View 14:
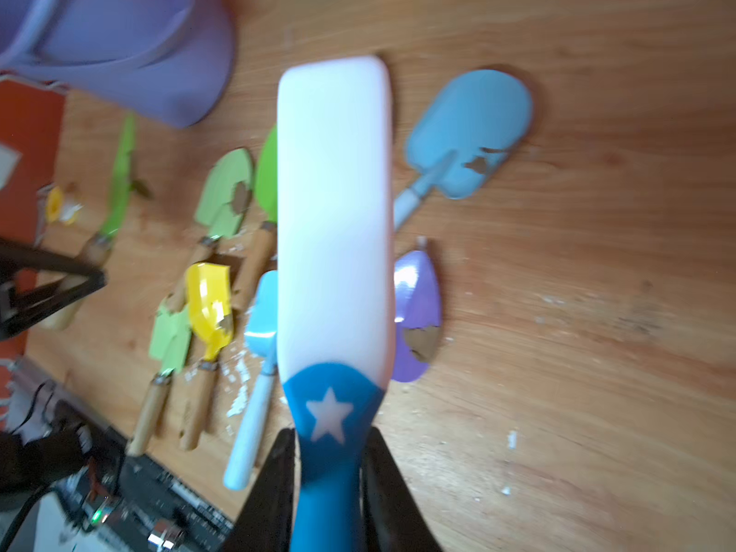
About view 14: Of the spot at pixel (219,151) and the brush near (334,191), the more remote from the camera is the spot at pixel (219,151).
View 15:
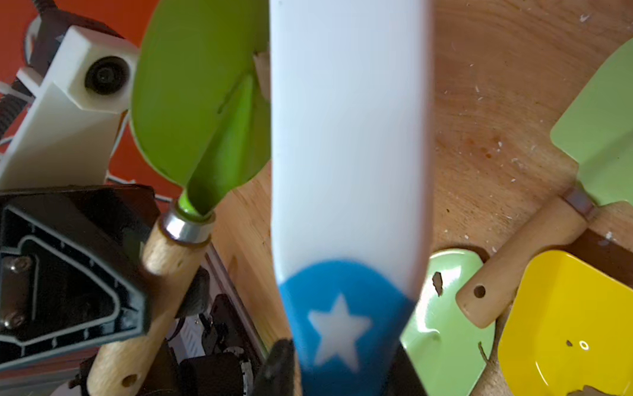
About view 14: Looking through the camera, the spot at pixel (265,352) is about 31.5 centimeters away.
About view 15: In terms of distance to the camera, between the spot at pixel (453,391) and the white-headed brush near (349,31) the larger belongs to the spot at pixel (453,391).
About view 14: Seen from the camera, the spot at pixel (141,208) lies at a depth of 41.8 centimeters.
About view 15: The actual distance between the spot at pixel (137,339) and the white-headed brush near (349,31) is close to 16.1 centimeters.
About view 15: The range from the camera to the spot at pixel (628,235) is 20.2 centimeters.
